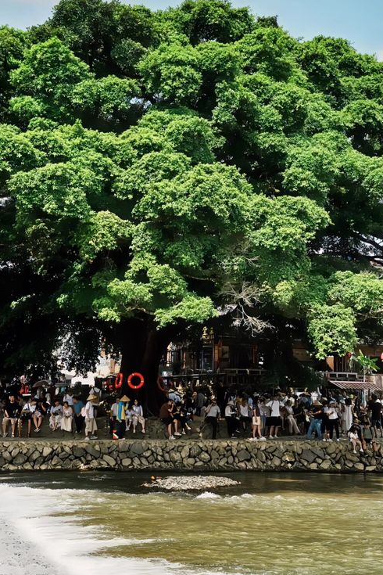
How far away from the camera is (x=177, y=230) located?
2192cm

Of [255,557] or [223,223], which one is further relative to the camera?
[223,223]

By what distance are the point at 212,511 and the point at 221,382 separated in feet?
60.4

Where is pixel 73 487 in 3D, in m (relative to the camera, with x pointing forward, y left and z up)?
(19.15, 2.97, -5.02)

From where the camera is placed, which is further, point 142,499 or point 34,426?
point 34,426

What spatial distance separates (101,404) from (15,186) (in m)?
12.4

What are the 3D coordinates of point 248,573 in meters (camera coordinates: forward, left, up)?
(11.29, -0.86, -4.24)

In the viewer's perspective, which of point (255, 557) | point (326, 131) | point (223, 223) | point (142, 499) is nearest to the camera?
point (255, 557)

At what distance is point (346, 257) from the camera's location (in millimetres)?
28017

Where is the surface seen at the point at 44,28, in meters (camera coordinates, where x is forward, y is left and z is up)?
(24.36, 4.75, 8.34)

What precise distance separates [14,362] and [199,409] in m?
7.96

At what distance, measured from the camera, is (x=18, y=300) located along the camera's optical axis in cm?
2665

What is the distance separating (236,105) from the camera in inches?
911

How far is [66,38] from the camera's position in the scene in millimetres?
24066

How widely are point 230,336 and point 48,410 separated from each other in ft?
25.9

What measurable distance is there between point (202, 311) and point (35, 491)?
658cm

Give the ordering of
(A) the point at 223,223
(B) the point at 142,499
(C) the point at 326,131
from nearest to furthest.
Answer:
1. (B) the point at 142,499
2. (A) the point at 223,223
3. (C) the point at 326,131

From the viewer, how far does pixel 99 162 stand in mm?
21708

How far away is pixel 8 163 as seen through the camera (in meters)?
20.6

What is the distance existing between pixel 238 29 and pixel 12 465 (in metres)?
16.3

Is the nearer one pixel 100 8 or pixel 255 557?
pixel 255 557

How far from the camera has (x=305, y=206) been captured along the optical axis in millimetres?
22166

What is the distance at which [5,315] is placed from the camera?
2547 centimetres
